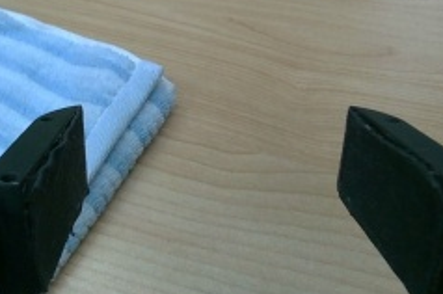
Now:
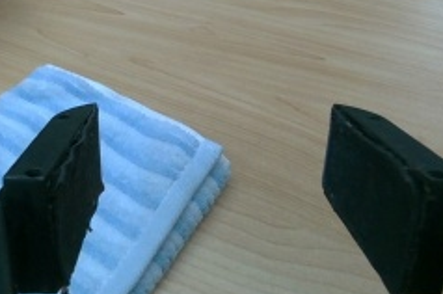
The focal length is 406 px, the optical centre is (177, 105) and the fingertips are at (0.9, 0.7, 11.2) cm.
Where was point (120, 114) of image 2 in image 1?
[44, 44]
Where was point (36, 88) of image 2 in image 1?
out of view
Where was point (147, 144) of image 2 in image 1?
[76, 72]
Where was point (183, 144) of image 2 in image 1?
[115, 66]
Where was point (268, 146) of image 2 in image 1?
[221, 68]
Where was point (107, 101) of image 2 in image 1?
[29, 32]
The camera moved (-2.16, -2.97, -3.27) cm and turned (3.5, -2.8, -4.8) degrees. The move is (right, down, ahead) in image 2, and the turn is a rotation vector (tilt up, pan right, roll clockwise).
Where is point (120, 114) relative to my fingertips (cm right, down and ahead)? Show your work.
Same point in image 1: (44, 44)
Lens distortion: small
Without the rotation = (44, 44) rotated by (-3.5, 2.8, 4.8) degrees = (71, 60)
Shift in y = 60 - 114 = -54 px
Pixels from centre = 60 - 105 = -45 px
Depth = (focal length * move down - pixels from centre * move ahead) / shift = (406 * (-2.97) - (-45) * (-3.27)) / (-54) = (-1205.82 - 147.15) / (-54) = -1352.97 / (-54) = 25.1 cm
Right of the camera = (x - centre x) * depth / focal length = (120 - 177) * 25.1 / 406 = -3.5 cm
Down from the camera = (y - centre y) * depth / focal length = (114 - 105) * 25.1 / 406 = 0.6 cm
From the fingertips = (right, down, depth) - fingertips = (-3.5, 0.6, 25.1) - (0.9, 0.7, 11.2) = (-4.4, -0.1, 13.9) cm
Between the fingers? no
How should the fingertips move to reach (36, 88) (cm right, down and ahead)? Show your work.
Same point in image 1: out of view, so can't triangulate
Estimated depth ~ 26.6 cm
Right of the camera = (x - centre x) * depth / focal length = (36 - 177) * 26.6 / 406 = -9.2 cm
Down from the camera = (y - centre y) * depth / focal length = (88 - 105) * 26.6 / 406 = -1.1 cm
From the fingertips = (right, down, depth) - fingertips = (-9.2, -1.1, 26.6) - (0.9, 0.7, 11.2) = (-10.1, -1.8, 15.4) cm
Between the fingers? no
